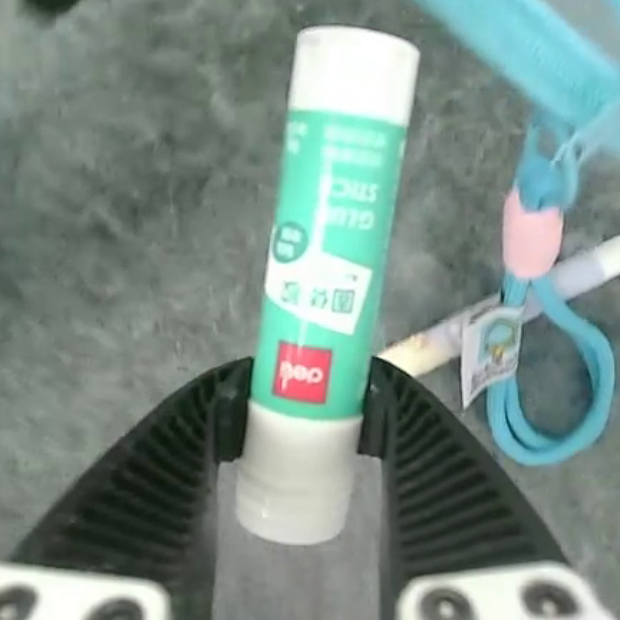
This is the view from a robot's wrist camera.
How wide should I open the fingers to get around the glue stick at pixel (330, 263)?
0.021 meters
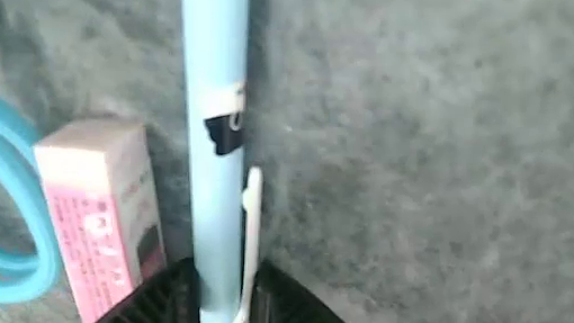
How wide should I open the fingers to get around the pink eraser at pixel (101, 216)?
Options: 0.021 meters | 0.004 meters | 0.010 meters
0.021 meters
